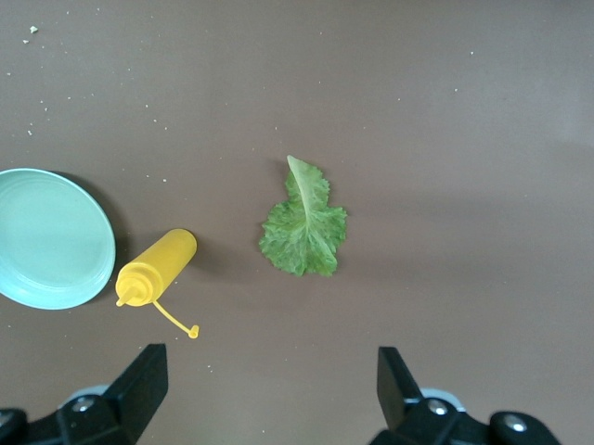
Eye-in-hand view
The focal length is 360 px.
Suppose the yellow squeeze bottle seen at (143, 280) is centered in the frame; which way should the camera turn to center the green lettuce leaf instead, left or right?
Right.
A robot computes the horizontal offset from the green lettuce leaf to the yellow squeeze bottle seen at (143, 280) in image pixels, with x increasing rightward. Is that offset negative or positive?
Negative.
